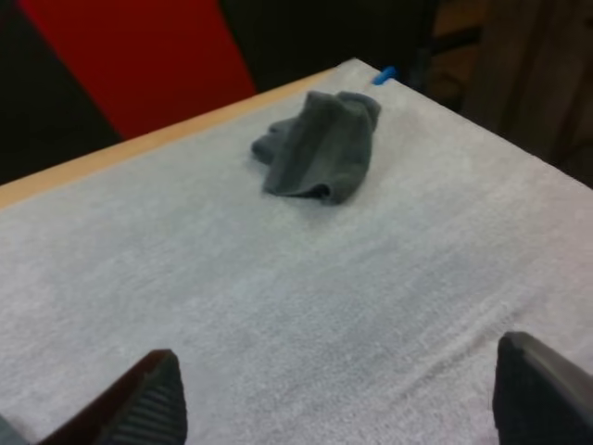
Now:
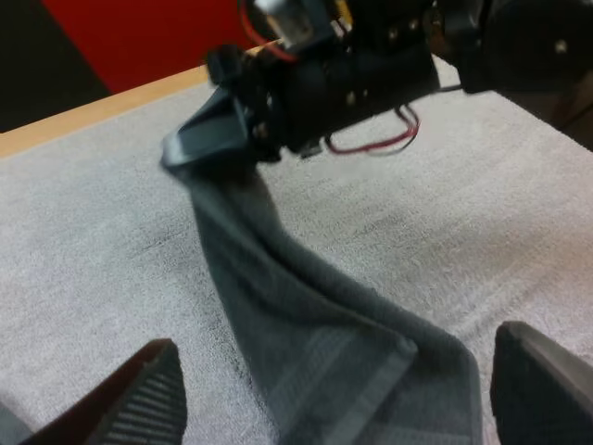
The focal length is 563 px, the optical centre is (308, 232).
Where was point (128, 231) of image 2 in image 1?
[134, 265]
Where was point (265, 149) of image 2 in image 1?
moved
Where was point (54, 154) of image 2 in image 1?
[67, 197]
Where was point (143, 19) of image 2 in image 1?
[153, 75]
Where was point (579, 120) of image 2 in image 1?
[576, 157]
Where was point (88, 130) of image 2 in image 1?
[99, 174]
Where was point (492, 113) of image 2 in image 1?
[481, 148]
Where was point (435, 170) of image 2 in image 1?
[426, 201]
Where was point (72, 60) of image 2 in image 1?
[87, 114]
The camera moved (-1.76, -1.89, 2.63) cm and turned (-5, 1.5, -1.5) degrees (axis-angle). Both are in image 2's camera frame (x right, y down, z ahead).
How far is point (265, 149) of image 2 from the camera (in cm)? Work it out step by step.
Match in image 1: it moved, so can't triangulate
Depth by eye ≈ 34.5 cm
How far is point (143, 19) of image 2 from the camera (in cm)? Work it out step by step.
Match in image 1: (153, 75)
Lens distortion: small
Without the rotation = (153, 75) rotated by (5, -1.5, 1.5) degrees = (137, 15)
Parallax in x = 137 − 143 = -6 px, too small to triangulate
Depth by eye ≈ 93.4 cm
